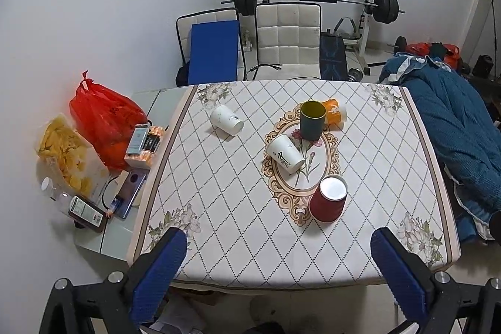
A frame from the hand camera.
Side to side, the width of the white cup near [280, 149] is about 6 centimetres.
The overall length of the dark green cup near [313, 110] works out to 11 centimetres.
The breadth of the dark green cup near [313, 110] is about 7 centimetres.
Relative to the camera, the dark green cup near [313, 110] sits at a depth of 61 centimetres.
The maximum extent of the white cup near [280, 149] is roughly 10 centimetres.
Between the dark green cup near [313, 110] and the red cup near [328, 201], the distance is 27 centimetres.
